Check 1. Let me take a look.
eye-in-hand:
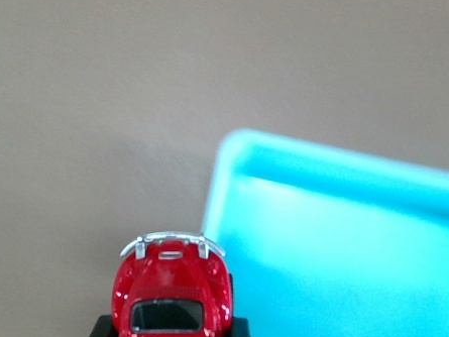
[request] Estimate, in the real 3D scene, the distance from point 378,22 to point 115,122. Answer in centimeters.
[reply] 21.8 cm
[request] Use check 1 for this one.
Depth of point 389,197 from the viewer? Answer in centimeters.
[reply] 26.7 cm
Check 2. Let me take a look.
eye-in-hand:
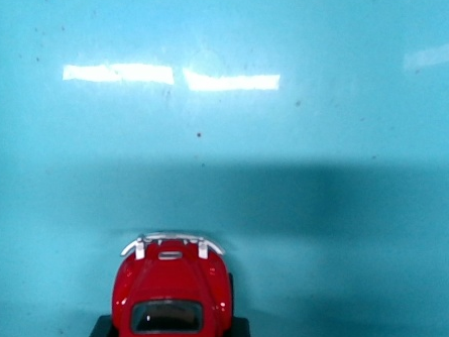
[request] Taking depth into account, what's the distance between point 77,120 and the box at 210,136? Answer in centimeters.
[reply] 5.5 cm
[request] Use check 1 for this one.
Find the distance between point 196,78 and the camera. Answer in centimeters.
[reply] 31.3 cm
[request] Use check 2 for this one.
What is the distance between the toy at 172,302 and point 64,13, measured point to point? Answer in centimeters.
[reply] 11.9 cm
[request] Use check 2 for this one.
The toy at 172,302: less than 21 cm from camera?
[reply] Yes
